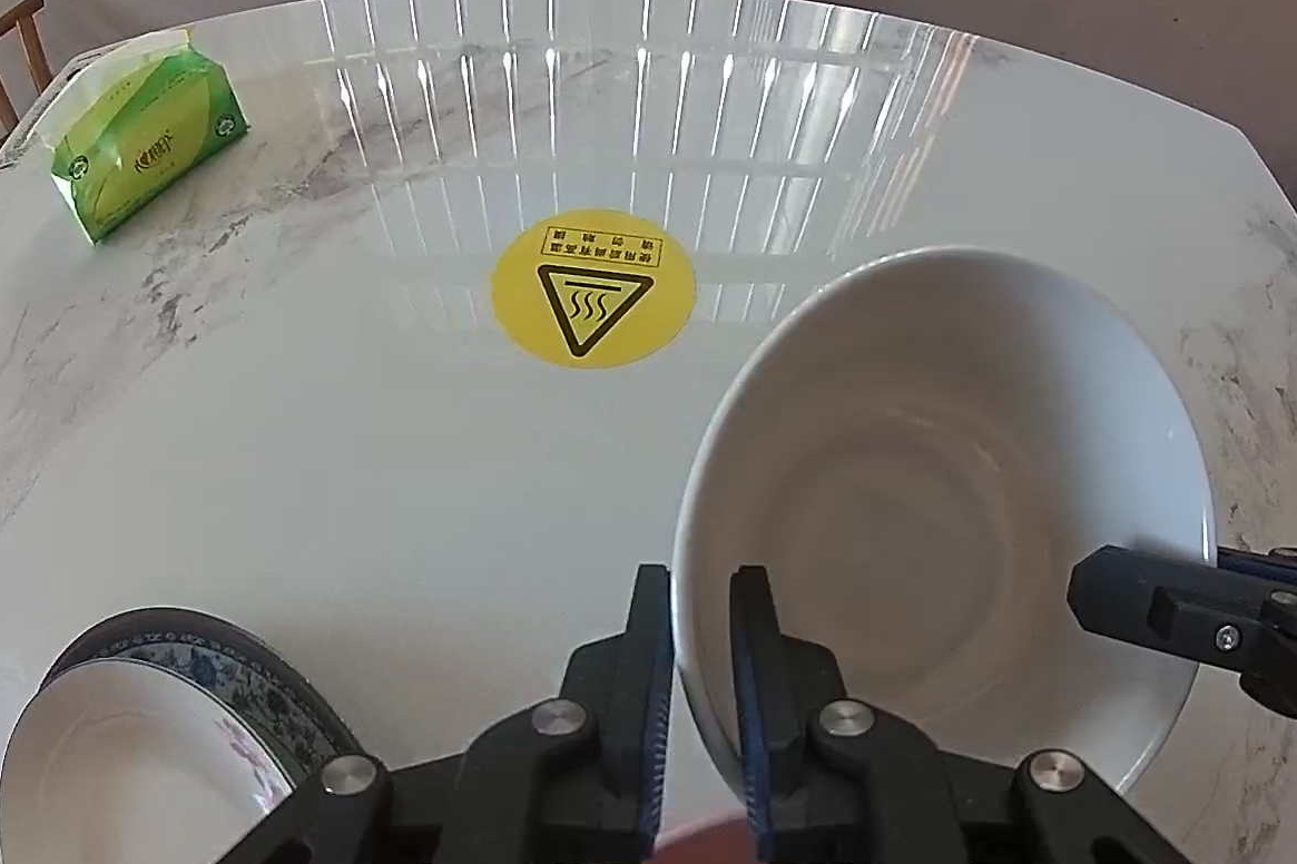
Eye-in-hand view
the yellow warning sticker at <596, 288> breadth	9.9 cm
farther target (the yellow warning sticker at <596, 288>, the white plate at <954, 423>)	the yellow warning sticker
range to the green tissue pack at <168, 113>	30.1 cm
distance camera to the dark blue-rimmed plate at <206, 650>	19.6 cm
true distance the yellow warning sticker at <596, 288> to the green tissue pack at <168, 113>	30.8 cm
